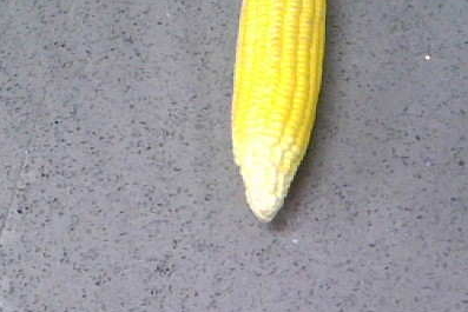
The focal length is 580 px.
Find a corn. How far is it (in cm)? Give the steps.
Location: (283, 12)
Edge pixels: (235, 85), (318, 92)
Size in pixels = √((318 − 235)² + (92 − 85)²) = 83 px
True size ≈ 4.3 cm
Distance from the camera = focal length × true size ÷ size in pixels = 580 × 4.3 ÷ 83 = 30.0 cm
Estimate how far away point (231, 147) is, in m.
0.32
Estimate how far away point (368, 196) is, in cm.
30.5
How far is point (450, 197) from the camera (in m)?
0.30
